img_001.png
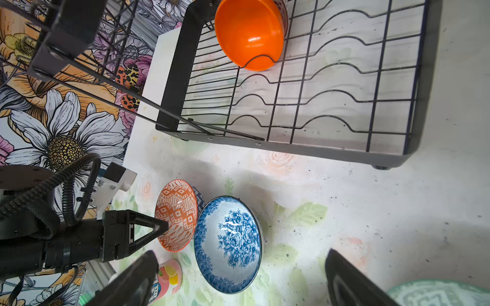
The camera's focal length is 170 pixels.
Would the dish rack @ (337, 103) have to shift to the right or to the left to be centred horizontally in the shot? left
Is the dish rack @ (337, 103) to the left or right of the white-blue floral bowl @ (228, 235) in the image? right
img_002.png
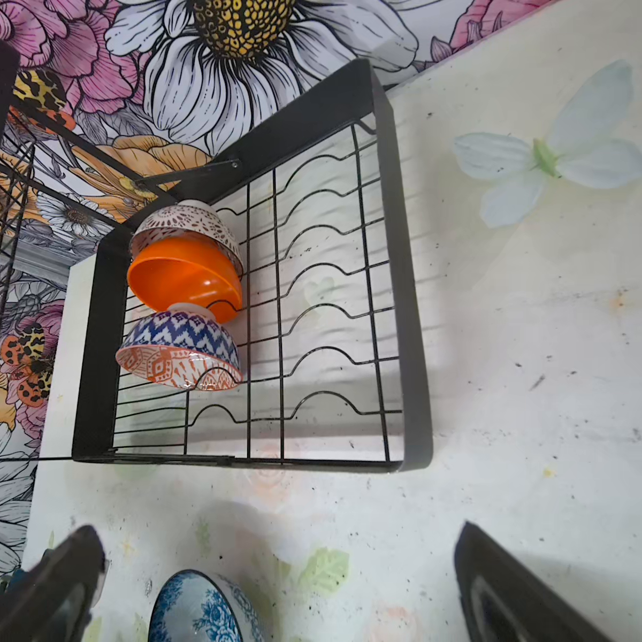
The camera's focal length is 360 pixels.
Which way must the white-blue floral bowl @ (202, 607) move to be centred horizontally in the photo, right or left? right
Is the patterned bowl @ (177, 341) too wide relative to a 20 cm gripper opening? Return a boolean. false
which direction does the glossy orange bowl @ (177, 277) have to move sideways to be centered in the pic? right
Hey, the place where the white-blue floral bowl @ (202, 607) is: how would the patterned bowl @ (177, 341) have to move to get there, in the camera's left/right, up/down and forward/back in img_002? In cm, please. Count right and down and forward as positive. (1.2, 22.8, 4.1)
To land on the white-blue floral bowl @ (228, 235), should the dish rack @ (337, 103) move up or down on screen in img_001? down
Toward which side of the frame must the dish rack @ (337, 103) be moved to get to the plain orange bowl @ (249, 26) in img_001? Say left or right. left
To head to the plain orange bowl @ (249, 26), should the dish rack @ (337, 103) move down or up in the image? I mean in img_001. up
